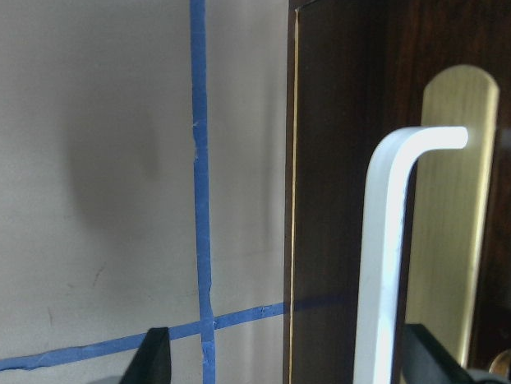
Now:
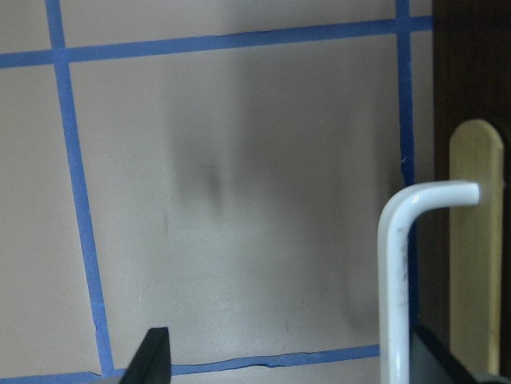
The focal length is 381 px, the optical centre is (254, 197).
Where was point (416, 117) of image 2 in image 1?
[210, 78]
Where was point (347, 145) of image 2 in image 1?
[130, 99]
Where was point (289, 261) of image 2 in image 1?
[54, 236]
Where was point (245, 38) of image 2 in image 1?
out of view
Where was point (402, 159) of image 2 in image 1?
[194, 122]
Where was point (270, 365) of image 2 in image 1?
[29, 367]
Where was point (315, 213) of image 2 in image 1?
[89, 178]
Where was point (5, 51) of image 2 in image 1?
out of view
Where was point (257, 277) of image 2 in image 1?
[8, 258]
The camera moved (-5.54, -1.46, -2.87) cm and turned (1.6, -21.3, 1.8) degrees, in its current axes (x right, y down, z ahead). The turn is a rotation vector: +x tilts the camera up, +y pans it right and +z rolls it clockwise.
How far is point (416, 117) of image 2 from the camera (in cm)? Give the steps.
Same point in image 1: (210, 78)
Lens distortion: small
Corrected for the turn = (210, 78) rotated by (-1.6, 21.3, -1.8) degrees = (350, 86)
Shift in x = 350 - 416 = -66 px
Pixels from centre = 350 - 254 = 96 px
Depth = (focal length * move right - pixels from centre * move ahead) / shift = (381 * (-5.54) - 96 * (-2.87)) / (-66) = (-2110.74 - (-275.52)) / (-66) = -1835.22 / (-66) = 27.8 cm
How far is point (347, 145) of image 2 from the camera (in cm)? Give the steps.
Same point in image 1: (130, 99)
Lens distortion: small
Corrected for the turn = (130, 99) rotated by (-1.6, 21.3, -1.8) degrees = (273, 116)
Shift in x = 273 - 347 = -74 px
Pixels from centre = 273 - 254 = 19 px
Depth = (focal length * move right - pixels from centre * move ahead) / shift = (381 * (-5.54) - 19 * (-2.87)) / (-74) = (-2110.74 - (-54.53)) / (-74) = -2056.21 / (-74) = 27.8 cm
